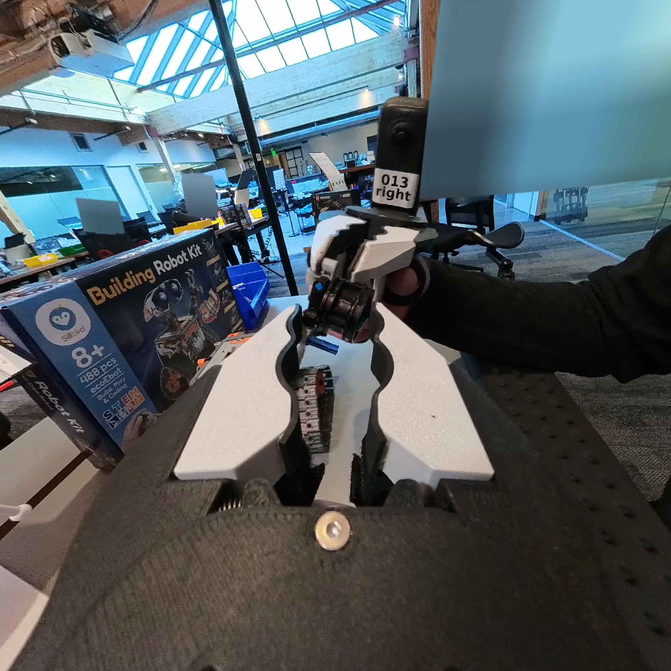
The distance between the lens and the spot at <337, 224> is 19 centimetres.
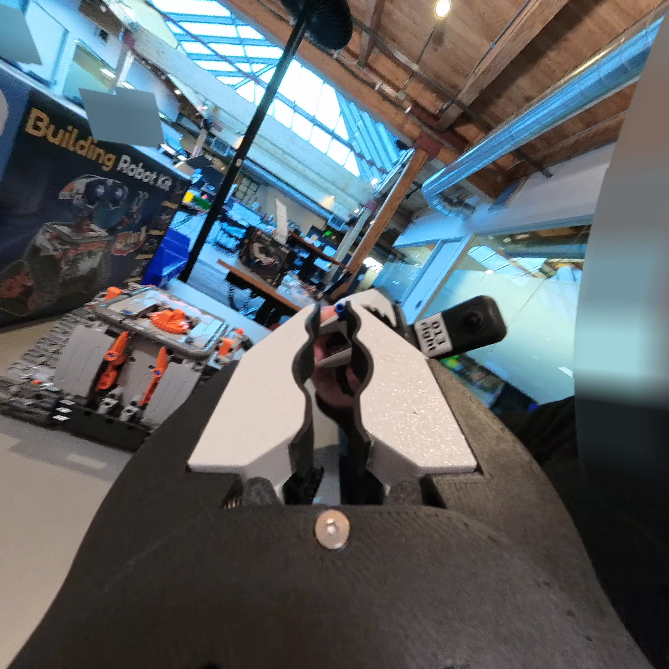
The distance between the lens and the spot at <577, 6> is 204 centimetres.
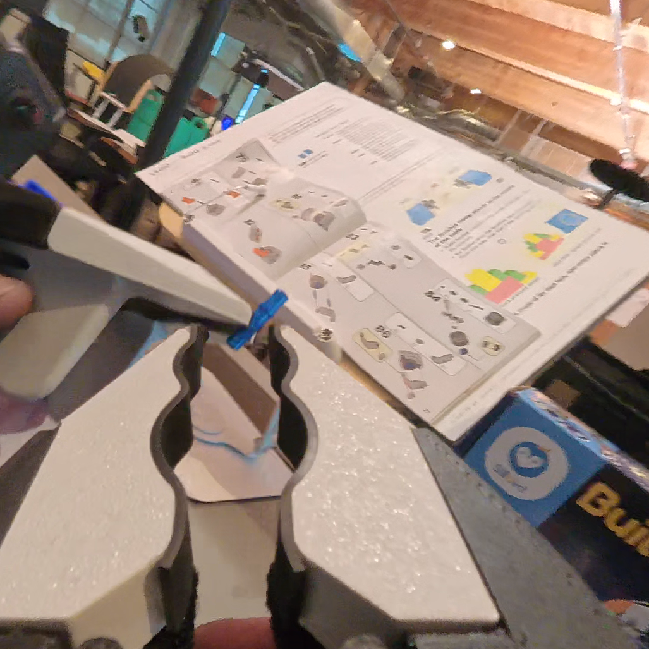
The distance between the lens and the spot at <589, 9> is 450 centimetres.
